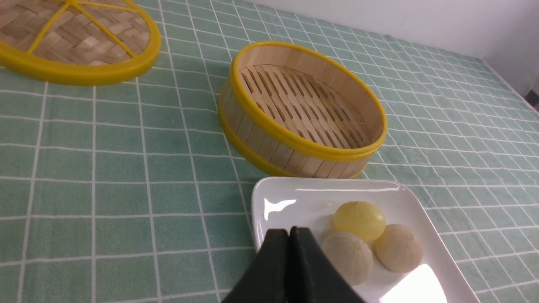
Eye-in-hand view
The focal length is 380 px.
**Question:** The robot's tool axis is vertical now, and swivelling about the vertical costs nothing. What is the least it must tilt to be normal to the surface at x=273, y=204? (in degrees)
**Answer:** 24

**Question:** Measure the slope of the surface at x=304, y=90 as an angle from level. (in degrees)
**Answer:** 6

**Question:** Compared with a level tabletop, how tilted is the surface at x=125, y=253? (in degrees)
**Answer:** 0

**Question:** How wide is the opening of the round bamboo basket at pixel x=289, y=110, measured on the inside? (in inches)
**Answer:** 8.0

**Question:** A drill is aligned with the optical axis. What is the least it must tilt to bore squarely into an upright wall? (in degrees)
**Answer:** 40

